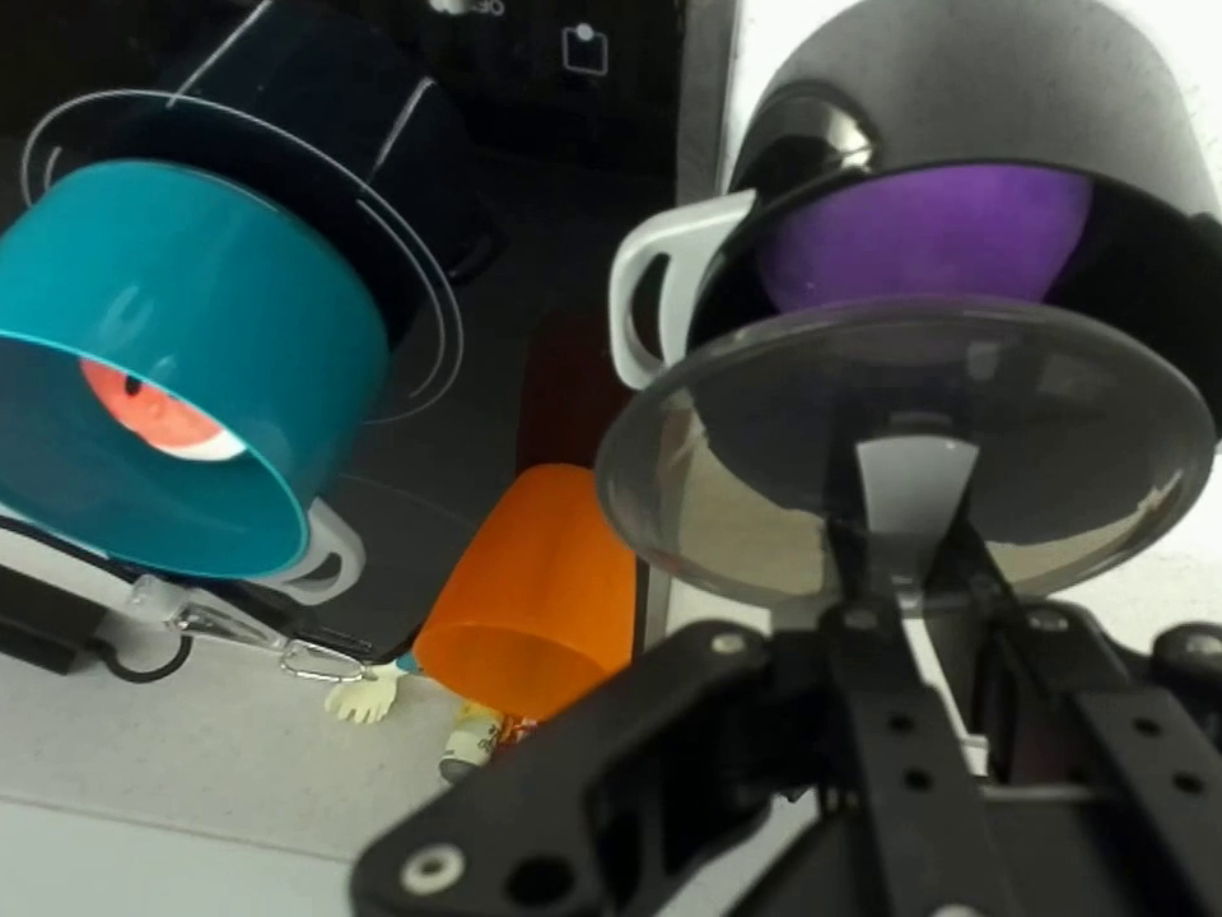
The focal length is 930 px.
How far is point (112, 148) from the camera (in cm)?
27.9
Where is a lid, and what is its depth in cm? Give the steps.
Position in the image: (733, 469)
Edge pixels: (597, 470), (1211, 429)
Span in the image = sqrt((1211 - 597)^2 + (470 - 429)^2) = 615 px
Actual span ≈ 10.3 cm
Distance = focal length * actual span / span in the image = 930 * 10.3 / 615 = 15.6 cm
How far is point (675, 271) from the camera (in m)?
0.192
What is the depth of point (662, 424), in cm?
15.4
